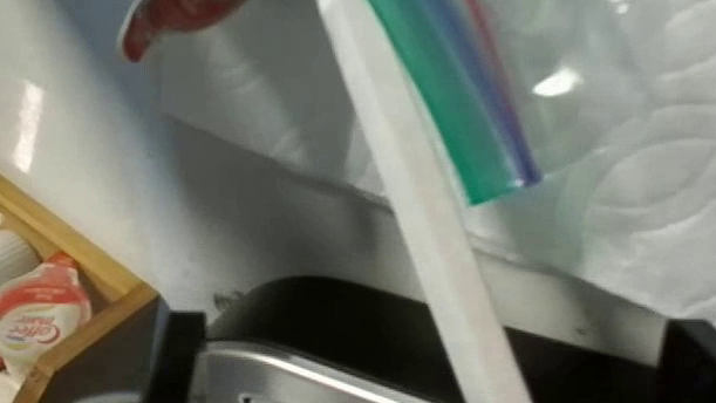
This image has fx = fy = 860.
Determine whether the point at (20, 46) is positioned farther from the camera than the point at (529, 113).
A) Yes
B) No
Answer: A)
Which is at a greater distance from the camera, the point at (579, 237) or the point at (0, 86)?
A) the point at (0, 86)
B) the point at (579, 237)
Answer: A)
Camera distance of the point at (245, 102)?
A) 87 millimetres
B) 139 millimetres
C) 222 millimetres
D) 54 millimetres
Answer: C)
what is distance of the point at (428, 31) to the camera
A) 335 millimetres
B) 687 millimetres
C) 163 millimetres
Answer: C)
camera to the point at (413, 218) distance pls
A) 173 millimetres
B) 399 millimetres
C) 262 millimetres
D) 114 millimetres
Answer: A)
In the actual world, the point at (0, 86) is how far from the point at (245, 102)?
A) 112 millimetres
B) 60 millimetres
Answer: A)
